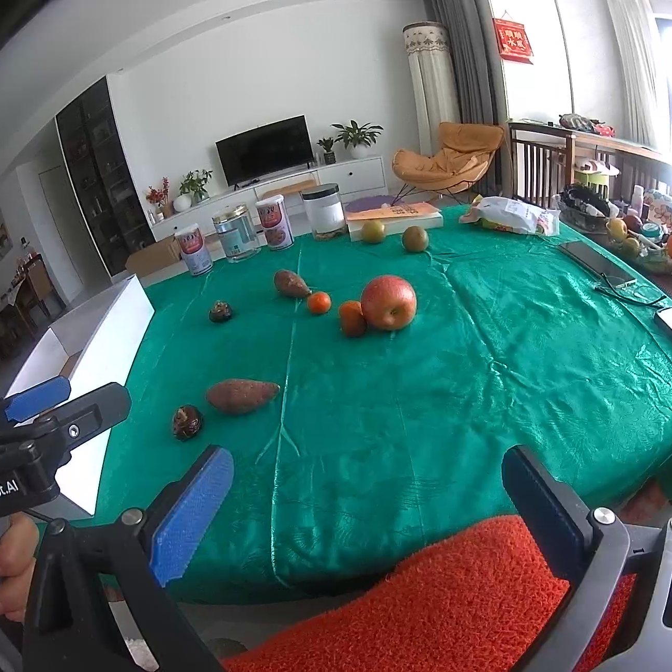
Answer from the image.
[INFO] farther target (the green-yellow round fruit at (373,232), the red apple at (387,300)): green-yellow round fruit
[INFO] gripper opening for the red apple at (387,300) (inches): 2.6
